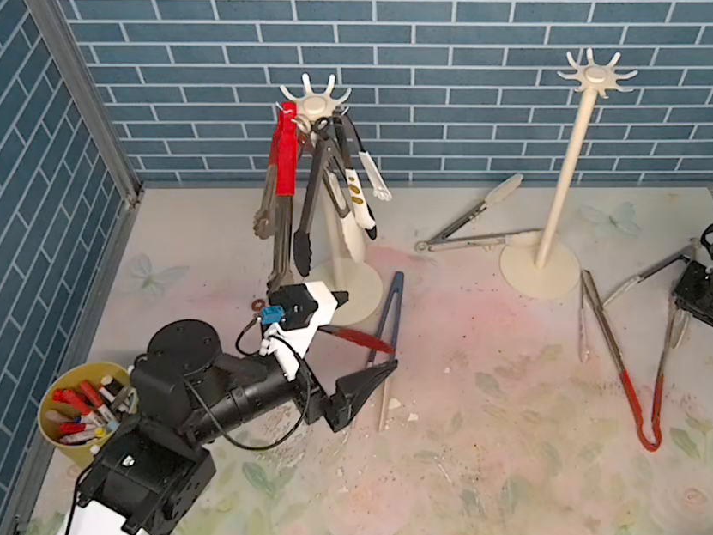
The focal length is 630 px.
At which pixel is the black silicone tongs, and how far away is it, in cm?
(332, 139), 75.9 cm
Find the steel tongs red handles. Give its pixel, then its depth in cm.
(595, 295), 105.7 cm
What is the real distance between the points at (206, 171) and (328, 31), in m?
0.411
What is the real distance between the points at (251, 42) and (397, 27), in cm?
24.0
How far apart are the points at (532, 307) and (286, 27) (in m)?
0.608
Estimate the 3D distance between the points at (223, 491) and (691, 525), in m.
0.633
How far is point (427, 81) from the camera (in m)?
1.086
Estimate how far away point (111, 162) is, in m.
1.198
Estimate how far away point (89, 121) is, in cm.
112.3
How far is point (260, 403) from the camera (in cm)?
57.9
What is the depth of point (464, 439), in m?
0.913
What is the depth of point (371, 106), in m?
1.130
